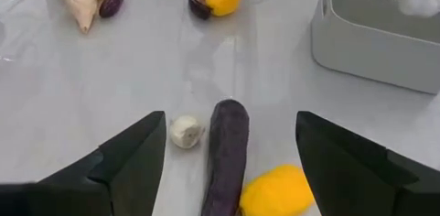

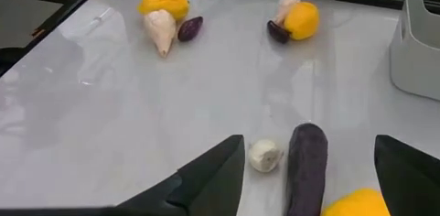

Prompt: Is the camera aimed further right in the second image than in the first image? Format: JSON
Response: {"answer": "no"}

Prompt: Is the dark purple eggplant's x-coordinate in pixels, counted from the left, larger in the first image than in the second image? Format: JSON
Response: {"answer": "no"}

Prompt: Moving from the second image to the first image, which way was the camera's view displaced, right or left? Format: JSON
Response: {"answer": "right"}

